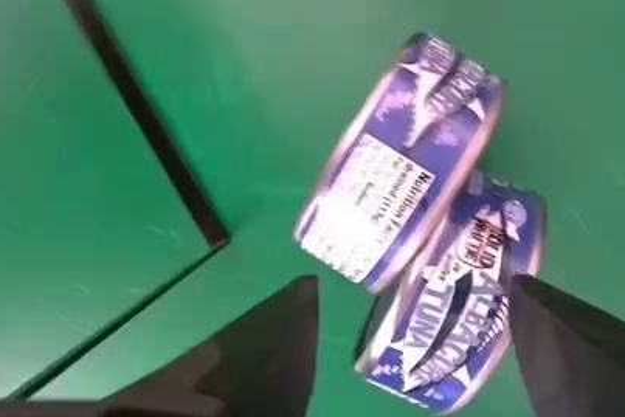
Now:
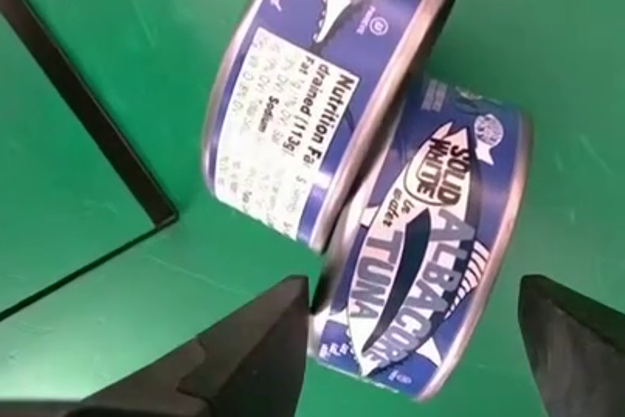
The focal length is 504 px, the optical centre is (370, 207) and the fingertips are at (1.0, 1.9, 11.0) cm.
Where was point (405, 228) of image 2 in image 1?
[454, 283]
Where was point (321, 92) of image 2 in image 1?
[406, 182]
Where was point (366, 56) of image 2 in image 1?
[440, 160]
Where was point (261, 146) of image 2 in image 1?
[354, 215]
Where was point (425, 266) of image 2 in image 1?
[466, 312]
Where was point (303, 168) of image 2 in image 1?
[383, 233]
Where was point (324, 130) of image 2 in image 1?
[404, 209]
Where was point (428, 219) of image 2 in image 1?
[471, 278]
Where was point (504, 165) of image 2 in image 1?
[526, 241]
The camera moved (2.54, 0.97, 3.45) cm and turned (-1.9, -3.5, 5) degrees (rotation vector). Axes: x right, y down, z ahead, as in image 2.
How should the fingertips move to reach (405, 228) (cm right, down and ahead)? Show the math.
Match in image 1: (454, 283)
Lens distortion: small
With the camera's turn undone = (454, 283) rotated by (1.9, 3.5, -5) degrees = (491, 258)
Shift in x = 491 − 405 = 86 px
Pixels from centre = 491 − 370 = 121 px
Depth = (focal length × move right − pixels from centre × move ahead) / shift = (504 × 2.54 − 121 × 3.45) / 86 = (1280.16 − 417.45) / 86 = 862.71 / 86 = 10.0 cm
Right of the camera = (x − centre x) × depth / focal length = (405 − 370) × 10.0 / 504 = 0.7 cm
Down from the camera = (y − centre y) × depth / focal length = (228 − 207) × 10.0 / 504 = 0.4 cm
Offset = (right, down, depth) − fingertips = (0.7, 0.4, 10.0) − (1.0, 1.9, 11.0) = (-0.3, -1.5, -1.0) cm
Would the fingertips close on that exact spot? maybe
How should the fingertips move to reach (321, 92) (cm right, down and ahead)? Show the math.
Match in image 1: (406, 182)
Lens distortion: small
With the camera's turn undone = (406, 182) rotated by (1.9, 3.5, -5) degrees = (434, 161)
Shift in x = 434 − 321 = 113 px
Pixels from centre = 434 − 370 = 64 px
Depth = (focal length × move right − pixels from centre × move ahead) / shift = (504 × 2.54 − 64 × 3.45) / 113 = (1280.16 − 220.8) / 113 = 1059.36 / 113 = 9.4 cm
Right of the camera = (x − centre x) × depth / focal length = (321 − 370) × 9.4 / 504 = -0.9 cm
Down from the camera = (y − centre y) × depth / focal length = (92 − 207) × 9.4 / 504 = -2.1 cm
Offset = (right, down, depth) − fingertips = (-0.9, -2.1, 9.4) − (1.0, 1.9, 11.0) = (-1.9, -4.0, -1.6) cm
Would the fingertips close on that exact spot? no
